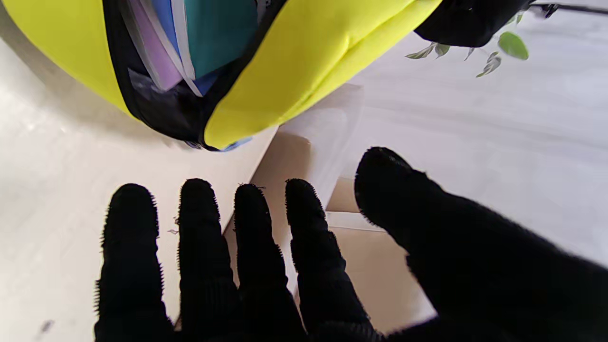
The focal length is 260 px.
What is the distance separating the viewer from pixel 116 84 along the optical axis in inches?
6.14

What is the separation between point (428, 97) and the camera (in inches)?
27.06

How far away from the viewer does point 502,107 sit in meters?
0.641

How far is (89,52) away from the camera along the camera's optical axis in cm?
13.7

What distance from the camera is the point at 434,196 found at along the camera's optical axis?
66mm

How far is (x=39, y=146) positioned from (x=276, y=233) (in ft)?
1.285

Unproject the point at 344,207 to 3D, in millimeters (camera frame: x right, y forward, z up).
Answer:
(102, 534, -75)

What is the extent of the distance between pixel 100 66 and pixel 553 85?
3.108 ft

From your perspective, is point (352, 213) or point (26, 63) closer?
point (26, 63)

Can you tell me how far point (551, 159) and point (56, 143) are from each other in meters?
0.813

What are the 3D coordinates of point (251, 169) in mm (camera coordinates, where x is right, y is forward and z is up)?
(-82, 499, 2)

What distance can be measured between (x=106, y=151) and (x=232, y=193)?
0.250 meters

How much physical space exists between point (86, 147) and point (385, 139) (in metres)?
0.578

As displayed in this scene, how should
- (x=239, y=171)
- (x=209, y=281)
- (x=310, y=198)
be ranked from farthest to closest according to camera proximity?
(x=239, y=171)
(x=310, y=198)
(x=209, y=281)

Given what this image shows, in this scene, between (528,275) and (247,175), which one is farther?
(247,175)

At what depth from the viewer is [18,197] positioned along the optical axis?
167mm

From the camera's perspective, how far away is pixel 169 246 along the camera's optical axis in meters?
0.336

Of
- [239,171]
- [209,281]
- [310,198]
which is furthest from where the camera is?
[239,171]

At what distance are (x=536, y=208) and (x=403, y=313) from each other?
342 mm

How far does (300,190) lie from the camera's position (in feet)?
0.422

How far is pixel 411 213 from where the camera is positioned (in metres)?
0.067

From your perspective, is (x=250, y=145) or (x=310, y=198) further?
(x=250, y=145)

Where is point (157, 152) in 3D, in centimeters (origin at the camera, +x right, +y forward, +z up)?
(-14.2, 27.0, 1.9)
